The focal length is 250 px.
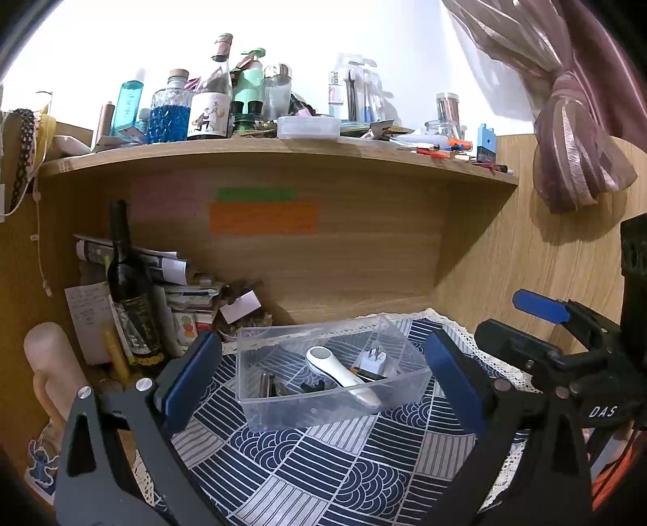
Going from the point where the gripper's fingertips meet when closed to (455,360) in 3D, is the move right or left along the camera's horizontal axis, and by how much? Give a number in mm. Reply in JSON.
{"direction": "right", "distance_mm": 52}

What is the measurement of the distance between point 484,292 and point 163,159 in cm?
58.6

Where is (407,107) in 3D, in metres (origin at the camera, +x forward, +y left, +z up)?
(0.476, -0.196, 0.361)

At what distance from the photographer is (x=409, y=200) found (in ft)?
1.721

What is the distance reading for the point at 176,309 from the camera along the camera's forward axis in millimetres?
348

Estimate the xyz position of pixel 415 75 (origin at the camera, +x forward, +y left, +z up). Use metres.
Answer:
(0.448, -0.223, 0.452)

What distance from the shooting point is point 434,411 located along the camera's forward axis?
29.5cm

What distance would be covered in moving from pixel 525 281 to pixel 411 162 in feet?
0.979

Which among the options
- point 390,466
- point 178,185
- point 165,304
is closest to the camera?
point 390,466

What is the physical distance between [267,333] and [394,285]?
329 mm

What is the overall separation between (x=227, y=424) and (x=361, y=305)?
397mm

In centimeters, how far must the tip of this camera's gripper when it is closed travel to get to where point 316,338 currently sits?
32.4

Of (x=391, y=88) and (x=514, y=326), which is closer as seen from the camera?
(x=514, y=326)

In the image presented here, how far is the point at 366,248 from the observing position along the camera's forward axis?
0.535m

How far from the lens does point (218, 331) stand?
1.372ft

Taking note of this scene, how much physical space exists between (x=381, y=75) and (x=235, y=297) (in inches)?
22.40

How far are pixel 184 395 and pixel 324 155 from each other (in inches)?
10.12

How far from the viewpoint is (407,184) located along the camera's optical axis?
0.513 m

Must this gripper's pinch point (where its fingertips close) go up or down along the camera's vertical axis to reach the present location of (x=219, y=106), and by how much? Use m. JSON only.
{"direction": "up", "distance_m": 0.218}

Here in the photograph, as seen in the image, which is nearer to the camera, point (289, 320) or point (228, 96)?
point (228, 96)

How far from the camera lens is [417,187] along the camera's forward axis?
0.519 m

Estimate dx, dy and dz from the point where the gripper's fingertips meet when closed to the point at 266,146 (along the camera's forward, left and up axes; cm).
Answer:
(10.1, 5.8, 15.3)

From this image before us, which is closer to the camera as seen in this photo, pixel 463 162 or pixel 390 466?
pixel 390 466

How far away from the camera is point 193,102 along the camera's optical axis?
0.224 metres

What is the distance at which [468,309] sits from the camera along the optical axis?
47.8 cm

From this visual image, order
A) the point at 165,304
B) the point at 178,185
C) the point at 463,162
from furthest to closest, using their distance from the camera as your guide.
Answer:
the point at 178,185, the point at 165,304, the point at 463,162

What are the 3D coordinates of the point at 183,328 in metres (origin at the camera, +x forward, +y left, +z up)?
(0.366, 0.239, -0.114)
